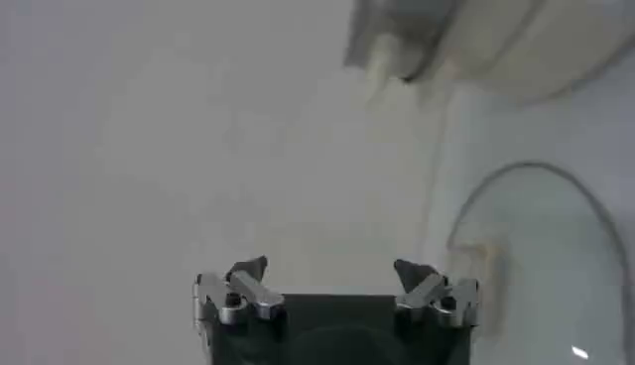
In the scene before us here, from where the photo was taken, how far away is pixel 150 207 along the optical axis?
0.639 meters

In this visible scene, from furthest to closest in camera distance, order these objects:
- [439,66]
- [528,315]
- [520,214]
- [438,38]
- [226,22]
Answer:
[226,22] > [520,214] > [528,315] > [439,66] > [438,38]

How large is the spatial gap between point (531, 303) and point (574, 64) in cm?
22.7

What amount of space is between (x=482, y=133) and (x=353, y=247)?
0.307 meters

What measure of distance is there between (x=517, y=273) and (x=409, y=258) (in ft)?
0.948

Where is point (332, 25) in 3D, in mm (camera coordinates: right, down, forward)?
(34, -306, 633)

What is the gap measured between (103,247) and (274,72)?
1.575 ft

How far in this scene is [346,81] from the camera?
63.6 centimetres

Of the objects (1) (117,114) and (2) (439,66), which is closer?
(2) (439,66)

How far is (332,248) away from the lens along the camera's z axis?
25.18 inches

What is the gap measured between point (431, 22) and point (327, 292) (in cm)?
51.9

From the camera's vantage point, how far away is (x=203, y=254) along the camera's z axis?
641mm

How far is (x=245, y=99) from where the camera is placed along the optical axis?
2.085 ft

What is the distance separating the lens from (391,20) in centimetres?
25.3

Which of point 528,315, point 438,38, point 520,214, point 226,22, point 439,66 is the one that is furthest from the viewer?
point 226,22

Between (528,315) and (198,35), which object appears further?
(198,35)

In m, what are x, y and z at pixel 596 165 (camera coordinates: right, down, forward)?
(0.243, -0.015, 0.281)

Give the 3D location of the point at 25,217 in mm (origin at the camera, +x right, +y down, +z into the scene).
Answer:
(-572, 68, 641)

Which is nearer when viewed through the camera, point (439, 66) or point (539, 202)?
point (439, 66)

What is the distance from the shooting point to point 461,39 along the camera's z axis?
10.41 inches

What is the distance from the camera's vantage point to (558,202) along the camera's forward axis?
1.038 ft

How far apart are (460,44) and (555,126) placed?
157 mm

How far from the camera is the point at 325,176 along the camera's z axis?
0.638 metres
